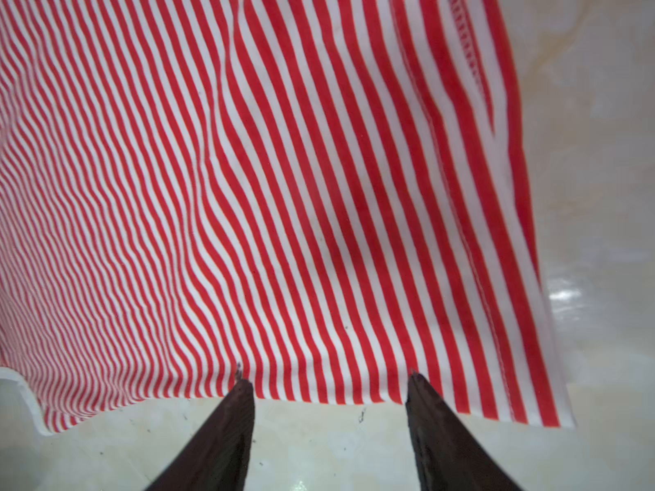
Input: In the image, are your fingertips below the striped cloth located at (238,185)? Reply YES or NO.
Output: YES
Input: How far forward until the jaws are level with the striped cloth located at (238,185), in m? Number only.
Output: 0.073
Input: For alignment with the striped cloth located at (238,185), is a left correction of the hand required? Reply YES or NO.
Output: YES
